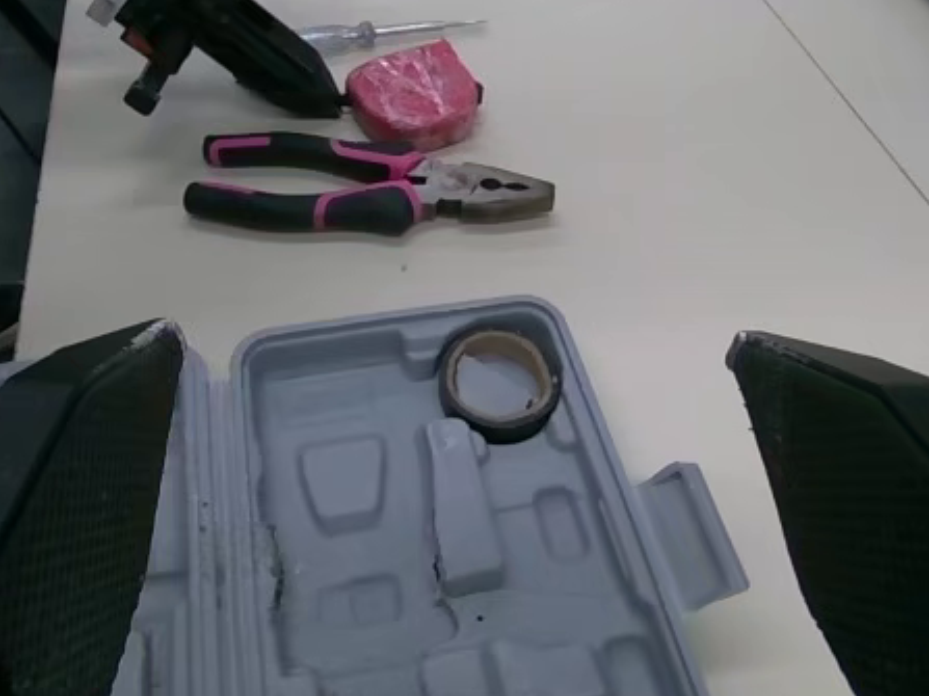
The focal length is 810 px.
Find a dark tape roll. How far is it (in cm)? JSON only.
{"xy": [497, 341], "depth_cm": 28.6}
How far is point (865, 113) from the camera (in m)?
0.39
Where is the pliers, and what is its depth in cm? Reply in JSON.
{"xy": [410, 190], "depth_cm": 33.1}
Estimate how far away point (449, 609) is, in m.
0.23
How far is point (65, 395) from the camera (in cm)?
7.1
